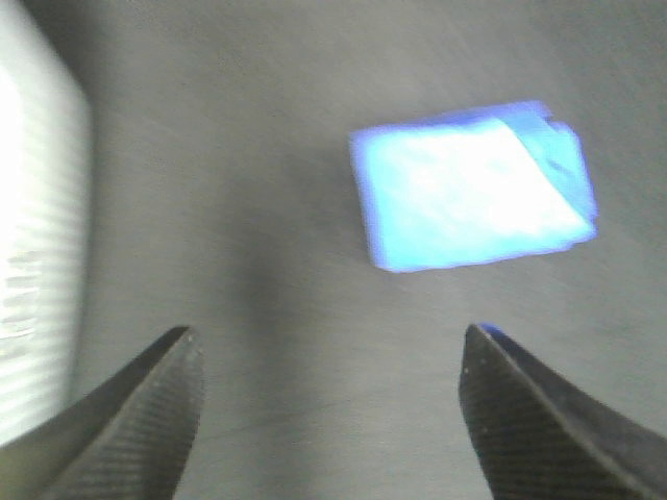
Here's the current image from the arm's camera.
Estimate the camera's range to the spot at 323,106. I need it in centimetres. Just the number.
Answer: 44.1
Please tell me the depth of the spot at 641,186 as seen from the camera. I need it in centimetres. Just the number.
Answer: 46.9
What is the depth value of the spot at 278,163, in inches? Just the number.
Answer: 16.9
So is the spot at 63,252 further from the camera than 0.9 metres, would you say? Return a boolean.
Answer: false
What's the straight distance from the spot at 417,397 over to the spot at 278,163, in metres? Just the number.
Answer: 0.223
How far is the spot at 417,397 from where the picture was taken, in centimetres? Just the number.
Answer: 41.9
